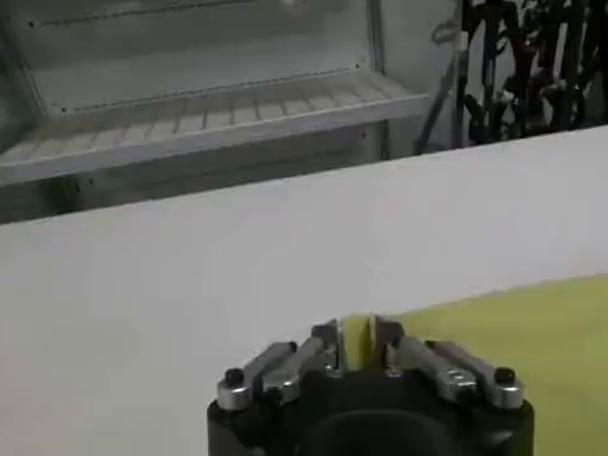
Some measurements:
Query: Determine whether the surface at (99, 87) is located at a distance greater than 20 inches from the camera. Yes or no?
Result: yes
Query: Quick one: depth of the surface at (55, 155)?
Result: 32.5 inches
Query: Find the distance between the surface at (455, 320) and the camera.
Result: 8.9 inches
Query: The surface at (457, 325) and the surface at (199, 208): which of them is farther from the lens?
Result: the surface at (199, 208)
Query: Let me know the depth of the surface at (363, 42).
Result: 44.8 inches
